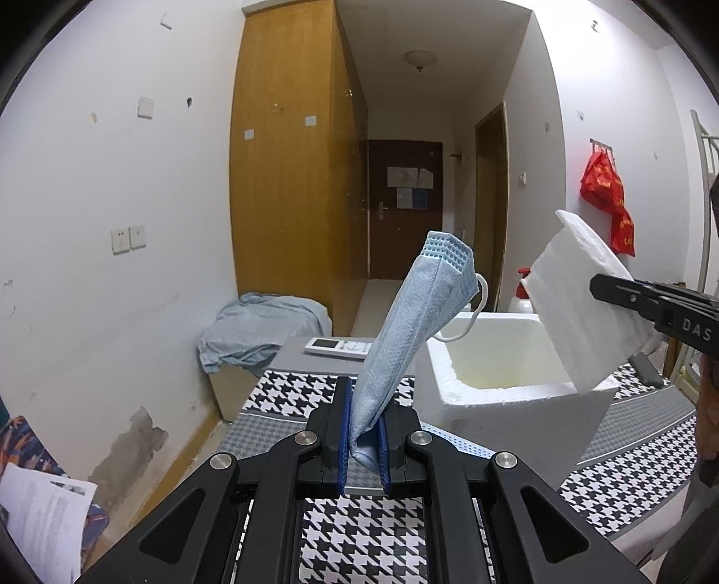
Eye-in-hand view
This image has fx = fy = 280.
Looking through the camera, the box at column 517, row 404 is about 165 mm away.
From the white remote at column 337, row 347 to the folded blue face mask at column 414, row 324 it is 469 mm.
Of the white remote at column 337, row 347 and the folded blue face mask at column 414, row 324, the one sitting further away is the white remote.
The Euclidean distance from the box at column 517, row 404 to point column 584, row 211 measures 1576 mm.
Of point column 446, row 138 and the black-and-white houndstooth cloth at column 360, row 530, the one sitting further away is point column 446, row 138.
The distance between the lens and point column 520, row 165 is 1552 mm.
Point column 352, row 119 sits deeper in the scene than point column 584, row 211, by 845 mm.
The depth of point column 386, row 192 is 3612 mm.
